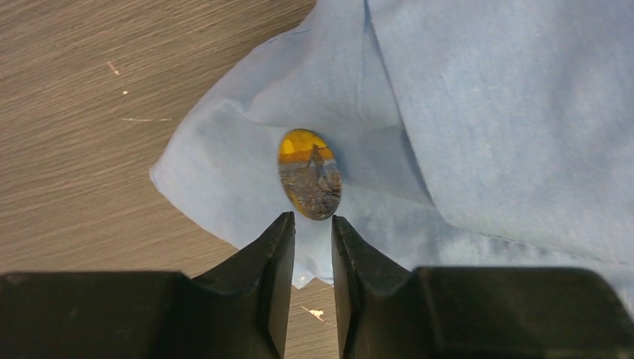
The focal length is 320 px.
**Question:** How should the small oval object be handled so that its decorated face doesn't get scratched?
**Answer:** Grip it gently by its edges and avoid rubbing anything hard against its face.

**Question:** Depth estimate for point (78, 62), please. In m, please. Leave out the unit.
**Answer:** 0.226

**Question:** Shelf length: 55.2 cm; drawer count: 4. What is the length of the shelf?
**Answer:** The shelf is 55.2 cm long.

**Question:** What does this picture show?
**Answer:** A small oval piece with a yellow, orange and brown design lies on light blue fabric, with two dark gripper fingers in front of it.

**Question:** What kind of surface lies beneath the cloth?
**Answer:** The cloth is lying on a brown surface that looks like wood.

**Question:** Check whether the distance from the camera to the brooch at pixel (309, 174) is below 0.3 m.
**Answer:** Yes

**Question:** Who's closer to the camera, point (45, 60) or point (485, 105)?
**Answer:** point (485, 105)

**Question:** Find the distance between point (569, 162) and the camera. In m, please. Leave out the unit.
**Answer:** 0.079

